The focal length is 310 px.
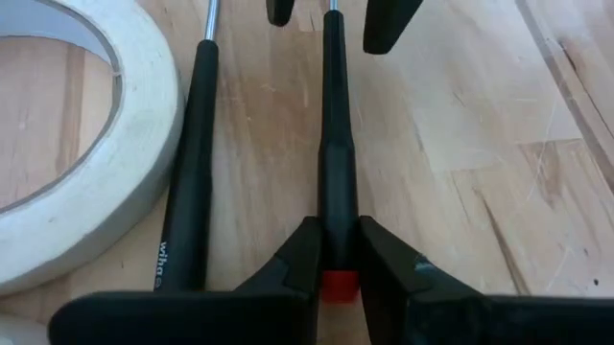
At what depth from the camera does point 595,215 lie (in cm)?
13.9

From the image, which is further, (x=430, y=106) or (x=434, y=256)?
(x=430, y=106)

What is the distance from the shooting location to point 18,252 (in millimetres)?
75

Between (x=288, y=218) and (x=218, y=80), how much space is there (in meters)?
0.062

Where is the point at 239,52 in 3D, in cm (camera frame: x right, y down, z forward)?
(-2.9, -5.1, 12.9)

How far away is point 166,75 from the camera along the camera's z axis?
99 mm

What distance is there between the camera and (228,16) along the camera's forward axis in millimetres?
134

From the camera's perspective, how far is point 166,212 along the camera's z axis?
3.79 inches

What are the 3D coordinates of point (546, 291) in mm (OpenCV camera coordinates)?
(94, 46, 121)

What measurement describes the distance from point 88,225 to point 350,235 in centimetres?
7.3

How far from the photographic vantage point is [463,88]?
148mm

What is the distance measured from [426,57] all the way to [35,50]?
0.161 m

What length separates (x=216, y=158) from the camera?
0.112m

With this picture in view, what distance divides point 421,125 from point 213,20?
0.100 metres

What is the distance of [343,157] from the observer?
4.24 inches

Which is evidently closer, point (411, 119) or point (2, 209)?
point (2, 209)
